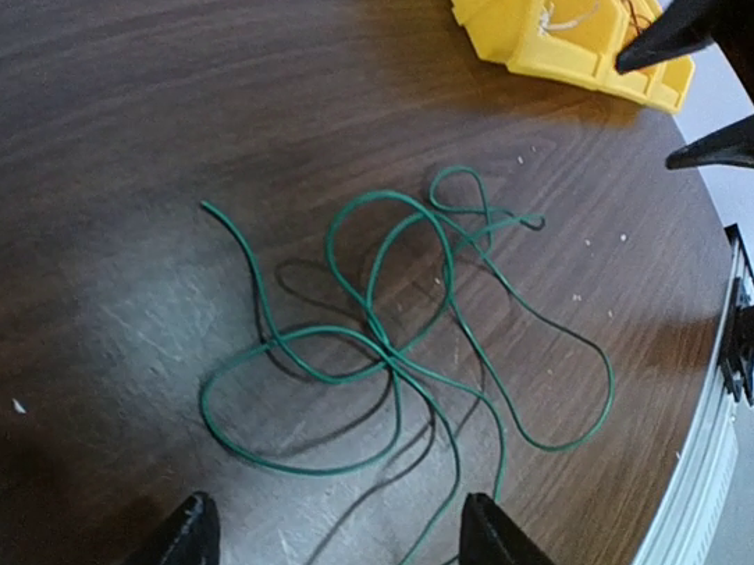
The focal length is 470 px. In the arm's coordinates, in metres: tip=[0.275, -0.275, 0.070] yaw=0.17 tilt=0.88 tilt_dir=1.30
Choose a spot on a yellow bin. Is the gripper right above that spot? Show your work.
Yellow bin: at (537, 7)
Spot straight below the gripper: (254, 488)
Gap right in the image ≈ 0.129 m
Gap up in the image ≈ 0.246 m
Image right, in the arm's axes = (cos(yaw), sin(yaw)) = (cos(0.17), sin(0.17)) = (0.986, 0.169)
Image up, in the arm's axes = (-sin(yaw), cos(yaw)) = (-0.169, 0.986)
Move = gap right * image right + gap up * image up = 0.129 * (0.986, 0.169) + 0.246 * (-0.169, 0.986) = (0.086, 0.264) m
New position = tip + move = (0.275, -0.275) + (0.086, 0.264) = (0.361, -0.011) m
Length of the move = sqrt(0.086^2 + 0.264^2) = 0.278 m
Lined up (within 0.02 m)? 0.278 >= 0.02, so no
